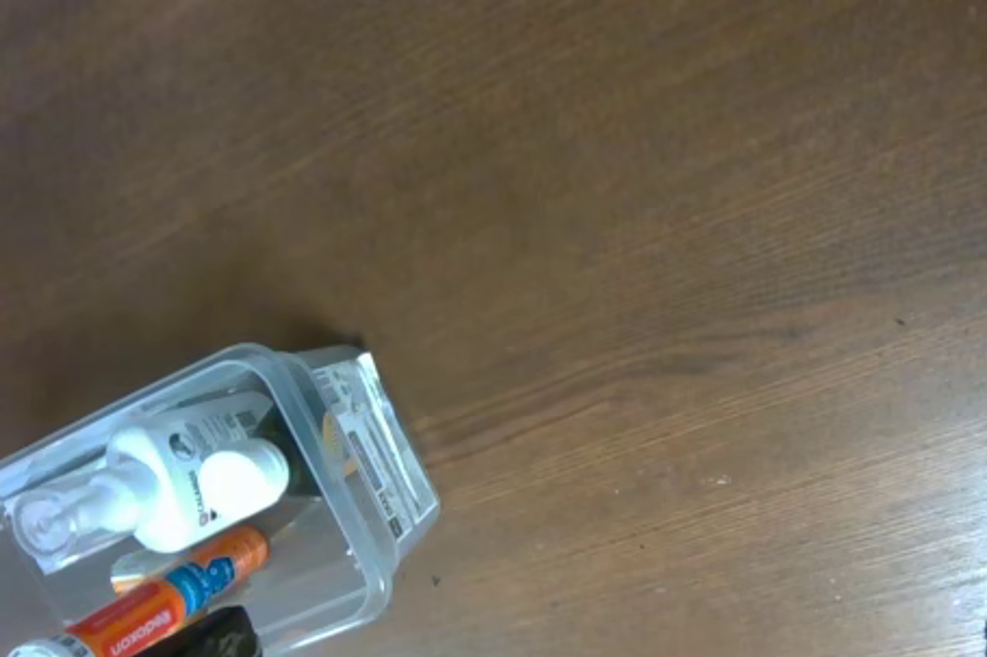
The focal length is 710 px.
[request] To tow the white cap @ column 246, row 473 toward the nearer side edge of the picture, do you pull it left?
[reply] yes
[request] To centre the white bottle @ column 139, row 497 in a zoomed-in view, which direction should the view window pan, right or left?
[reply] left
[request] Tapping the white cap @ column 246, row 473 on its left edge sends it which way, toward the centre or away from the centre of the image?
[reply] toward the centre
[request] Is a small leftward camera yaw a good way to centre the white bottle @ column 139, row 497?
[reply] yes
